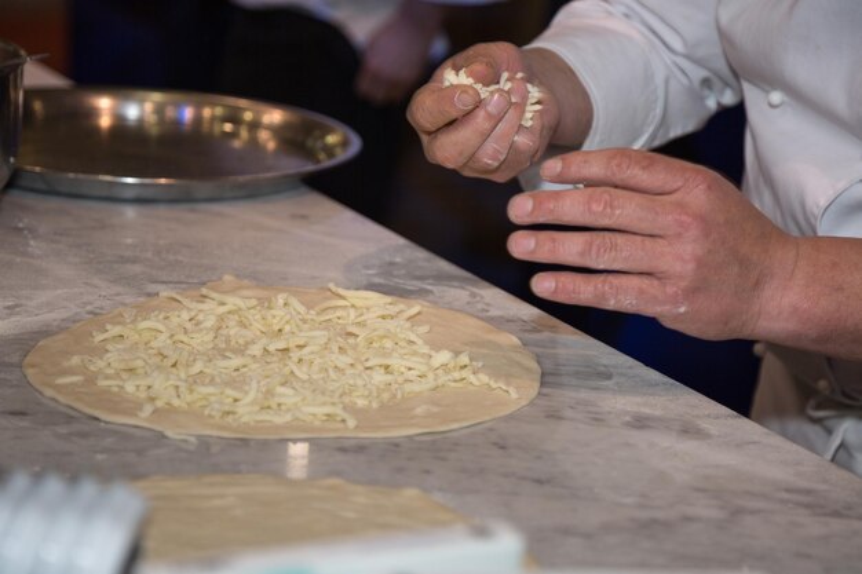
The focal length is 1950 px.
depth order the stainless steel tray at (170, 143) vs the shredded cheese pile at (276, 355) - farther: The stainless steel tray.
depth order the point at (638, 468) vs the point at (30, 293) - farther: The point at (30, 293).
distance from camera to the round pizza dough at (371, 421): 4 ft.
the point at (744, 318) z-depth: 4 ft.
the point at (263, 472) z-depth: 4 ft.
